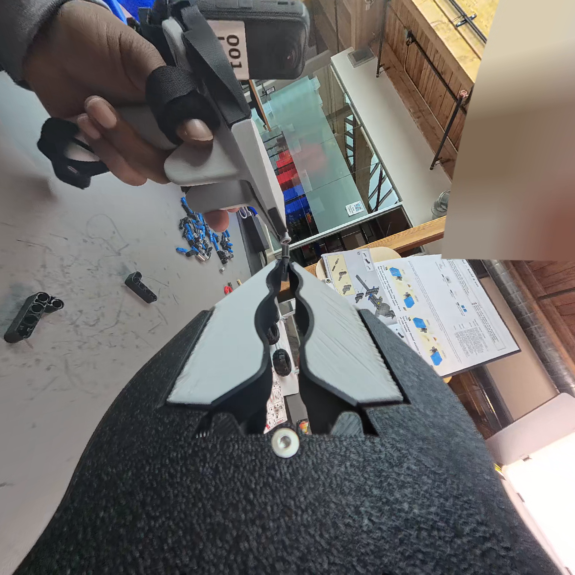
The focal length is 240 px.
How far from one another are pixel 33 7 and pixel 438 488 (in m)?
0.26

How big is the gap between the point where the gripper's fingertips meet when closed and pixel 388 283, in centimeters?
49.0

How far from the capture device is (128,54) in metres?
0.14

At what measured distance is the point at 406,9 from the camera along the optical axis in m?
3.87

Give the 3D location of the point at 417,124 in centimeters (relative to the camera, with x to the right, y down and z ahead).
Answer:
(231.7, -289.6, 428.5)

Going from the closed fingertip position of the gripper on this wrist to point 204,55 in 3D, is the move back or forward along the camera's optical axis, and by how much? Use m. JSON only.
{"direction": "back", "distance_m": 0.023}

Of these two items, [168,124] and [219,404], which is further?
[168,124]

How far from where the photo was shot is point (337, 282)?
0.56 meters

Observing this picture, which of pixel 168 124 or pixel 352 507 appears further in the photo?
pixel 168 124

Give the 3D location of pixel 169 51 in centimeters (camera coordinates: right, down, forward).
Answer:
(-7.7, -15.5, 15.8)

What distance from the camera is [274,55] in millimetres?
193

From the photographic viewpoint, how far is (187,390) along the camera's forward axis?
0.07m

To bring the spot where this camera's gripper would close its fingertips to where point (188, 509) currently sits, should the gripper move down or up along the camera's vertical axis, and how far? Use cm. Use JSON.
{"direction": "down", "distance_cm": 5.4}

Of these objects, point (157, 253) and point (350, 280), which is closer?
point (157, 253)

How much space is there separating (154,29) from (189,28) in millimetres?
54

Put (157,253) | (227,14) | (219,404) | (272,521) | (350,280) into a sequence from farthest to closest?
(350,280) → (157,253) → (227,14) → (219,404) → (272,521)

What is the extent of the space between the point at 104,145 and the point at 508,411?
443.0cm

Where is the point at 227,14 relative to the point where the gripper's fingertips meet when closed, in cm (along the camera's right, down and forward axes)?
(-4.2, -17.6, 1.5)

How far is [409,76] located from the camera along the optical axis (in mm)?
4439

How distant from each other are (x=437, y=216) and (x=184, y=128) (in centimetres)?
424.9

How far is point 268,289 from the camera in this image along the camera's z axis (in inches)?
4.28

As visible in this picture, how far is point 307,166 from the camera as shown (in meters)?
4.87

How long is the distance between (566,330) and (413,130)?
380.1cm

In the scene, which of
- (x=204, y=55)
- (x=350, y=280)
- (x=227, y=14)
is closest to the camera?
(x=204, y=55)

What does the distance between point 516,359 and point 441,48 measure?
163.38 inches

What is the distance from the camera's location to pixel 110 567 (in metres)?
0.04

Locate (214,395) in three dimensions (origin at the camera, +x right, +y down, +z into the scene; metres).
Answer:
(-0.020, 0.029, 0.065)
